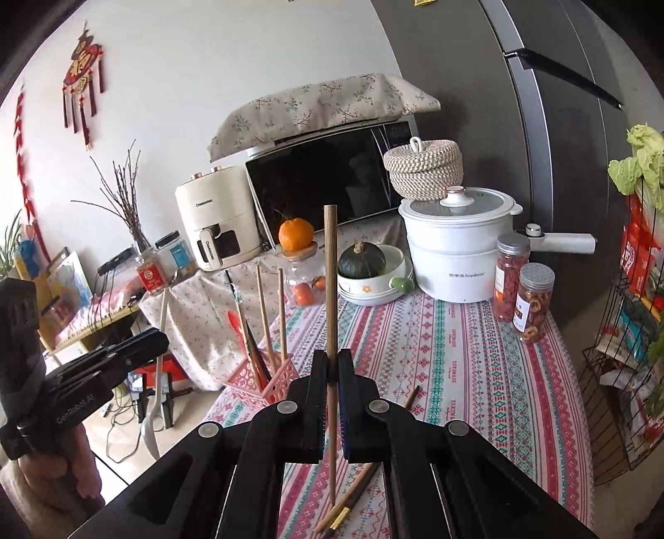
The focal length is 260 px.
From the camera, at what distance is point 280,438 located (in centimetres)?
6.9

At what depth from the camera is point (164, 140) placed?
69.7cm

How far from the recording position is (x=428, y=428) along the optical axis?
7.3 centimetres

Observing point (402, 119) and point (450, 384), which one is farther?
point (402, 119)

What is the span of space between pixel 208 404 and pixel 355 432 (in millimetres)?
947

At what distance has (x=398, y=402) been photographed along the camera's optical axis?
32.6 cm

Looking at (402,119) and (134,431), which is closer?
(402,119)

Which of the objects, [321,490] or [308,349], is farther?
[308,349]

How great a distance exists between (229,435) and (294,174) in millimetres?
620

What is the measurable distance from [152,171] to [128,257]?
40.3 cm

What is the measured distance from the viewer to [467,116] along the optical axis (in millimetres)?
517

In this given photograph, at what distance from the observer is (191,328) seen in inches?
29.37

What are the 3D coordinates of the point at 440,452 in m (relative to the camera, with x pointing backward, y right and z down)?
(-0.064, 0.034, 0.051)

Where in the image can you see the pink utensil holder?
[266, 379]

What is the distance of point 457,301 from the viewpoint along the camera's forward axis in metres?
0.443

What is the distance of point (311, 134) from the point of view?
1.791ft

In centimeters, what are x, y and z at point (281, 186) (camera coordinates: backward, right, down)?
(-59.3, -13.2, -26.2)

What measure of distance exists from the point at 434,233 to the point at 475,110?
44.9cm
